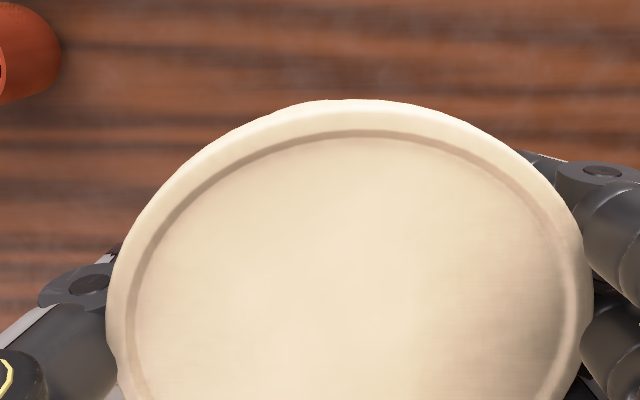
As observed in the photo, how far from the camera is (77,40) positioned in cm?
44.8

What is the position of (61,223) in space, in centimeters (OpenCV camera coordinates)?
(-29.5, 2.7, 52.1)

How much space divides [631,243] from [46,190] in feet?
1.812

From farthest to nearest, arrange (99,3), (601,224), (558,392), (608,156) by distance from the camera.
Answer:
(608,156)
(99,3)
(558,392)
(601,224)

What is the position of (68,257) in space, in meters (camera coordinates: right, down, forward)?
(-0.296, 0.068, 0.538)

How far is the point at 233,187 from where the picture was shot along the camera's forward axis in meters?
0.102

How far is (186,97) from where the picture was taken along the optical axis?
1.542 feet

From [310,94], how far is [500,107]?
0.653ft

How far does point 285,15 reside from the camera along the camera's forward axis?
44.2 centimetres

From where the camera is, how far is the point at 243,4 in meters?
0.438

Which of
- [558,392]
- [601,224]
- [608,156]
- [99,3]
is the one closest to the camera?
[601,224]

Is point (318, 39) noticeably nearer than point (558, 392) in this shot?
No

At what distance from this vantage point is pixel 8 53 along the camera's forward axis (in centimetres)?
36.9

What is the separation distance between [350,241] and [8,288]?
0.596 metres

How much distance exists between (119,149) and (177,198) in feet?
1.425

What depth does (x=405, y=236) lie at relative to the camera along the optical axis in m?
0.108

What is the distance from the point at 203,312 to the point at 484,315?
0.071m

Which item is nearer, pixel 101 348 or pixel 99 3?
pixel 101 348

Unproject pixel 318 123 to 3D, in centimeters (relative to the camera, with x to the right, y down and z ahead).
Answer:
(0.0, -1.6, 9.5)

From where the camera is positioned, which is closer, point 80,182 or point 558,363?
point 558,363

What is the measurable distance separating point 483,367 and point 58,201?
516 millimetres

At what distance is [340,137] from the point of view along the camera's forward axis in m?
0.098

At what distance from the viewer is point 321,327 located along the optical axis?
0.116 meters
